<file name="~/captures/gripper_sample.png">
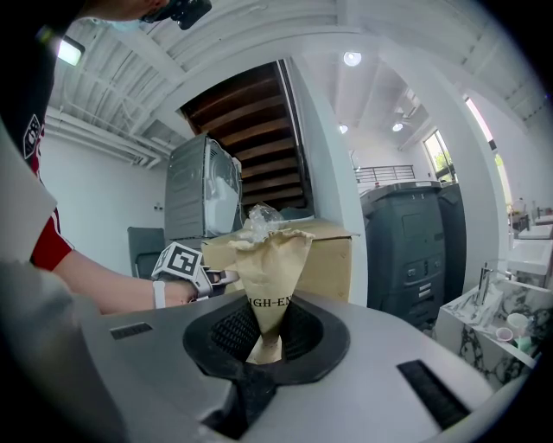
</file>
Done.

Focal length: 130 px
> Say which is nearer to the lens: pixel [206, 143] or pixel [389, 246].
Pixel [389, 246].
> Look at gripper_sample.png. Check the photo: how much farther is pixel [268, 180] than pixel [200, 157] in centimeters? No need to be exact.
Roughly 120 cm.
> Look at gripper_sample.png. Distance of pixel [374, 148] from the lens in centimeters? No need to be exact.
Roughly 307 cm.
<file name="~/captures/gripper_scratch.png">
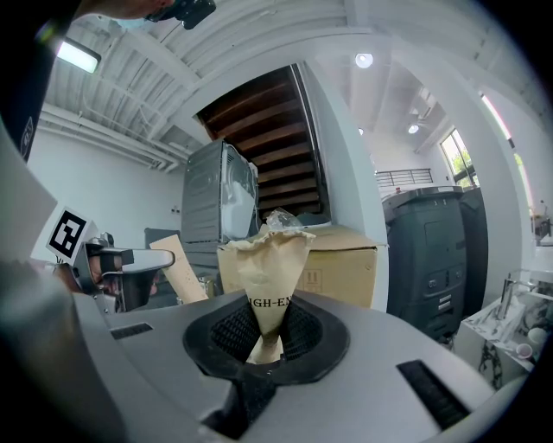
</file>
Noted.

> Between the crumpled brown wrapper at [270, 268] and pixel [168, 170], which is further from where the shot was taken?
Pixel [168, 170].
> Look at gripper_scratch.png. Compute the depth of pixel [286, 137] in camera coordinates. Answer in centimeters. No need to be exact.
Roughly 145 cm.
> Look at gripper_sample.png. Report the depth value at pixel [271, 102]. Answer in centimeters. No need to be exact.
Roughly 117 cm.
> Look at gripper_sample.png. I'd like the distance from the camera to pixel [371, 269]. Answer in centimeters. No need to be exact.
Roughly 67 cm.
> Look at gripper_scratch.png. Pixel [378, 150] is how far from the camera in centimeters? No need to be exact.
Roughly 327 cm.
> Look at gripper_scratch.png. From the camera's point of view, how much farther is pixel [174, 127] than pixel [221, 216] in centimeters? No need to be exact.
Roughly 46 cm.
